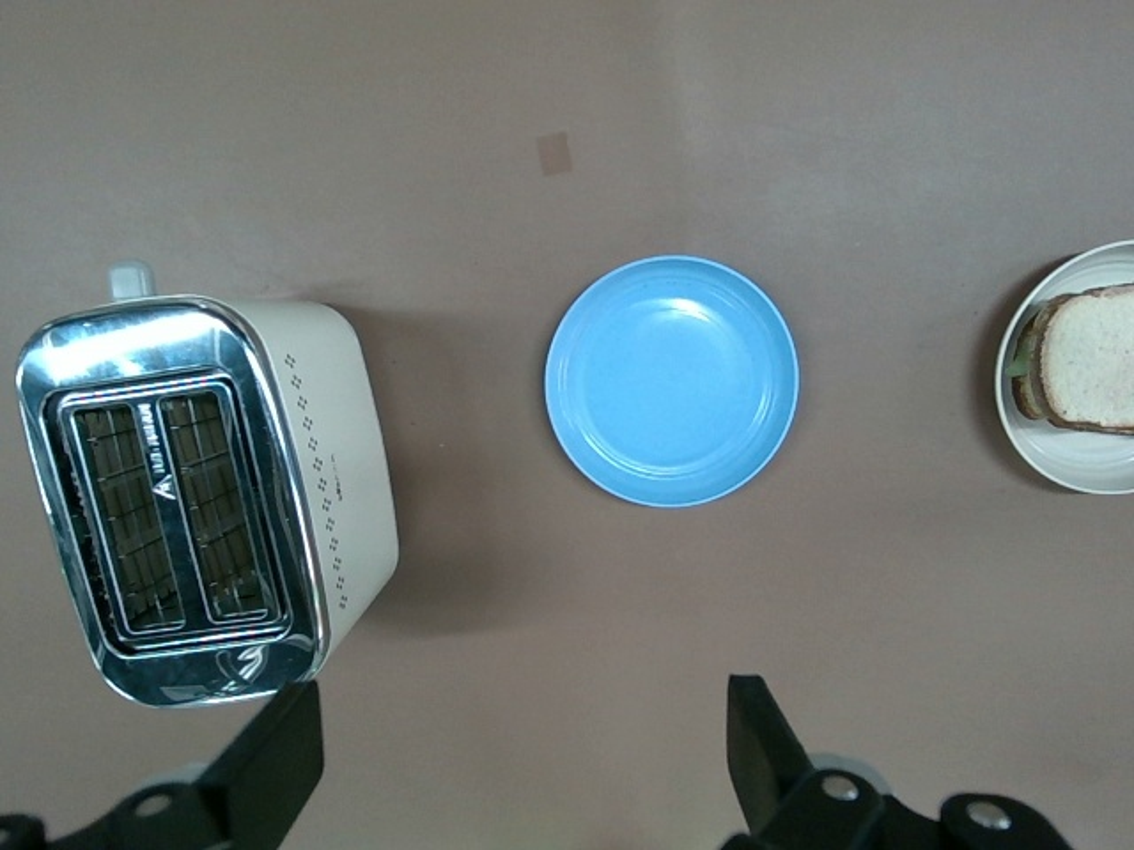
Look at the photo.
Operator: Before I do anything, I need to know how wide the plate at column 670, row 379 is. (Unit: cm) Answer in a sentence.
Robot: In reality, the plate at column 670, row 379 is 20.0 centimeters wide.
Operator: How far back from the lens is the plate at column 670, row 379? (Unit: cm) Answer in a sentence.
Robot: The depth of the plate at column 670, row 379 is 55.5 centimeters.
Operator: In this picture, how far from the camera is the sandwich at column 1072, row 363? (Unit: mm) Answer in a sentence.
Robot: The distance between the lens and the sandwich at column 1072, row 363 is 506 millimeters.
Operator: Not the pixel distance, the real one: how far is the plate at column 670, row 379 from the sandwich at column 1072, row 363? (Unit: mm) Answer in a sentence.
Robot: A straight line from the plate at column 670, row 379 to the sandwich at column 1072, row 363 would be 297 millimeters long.
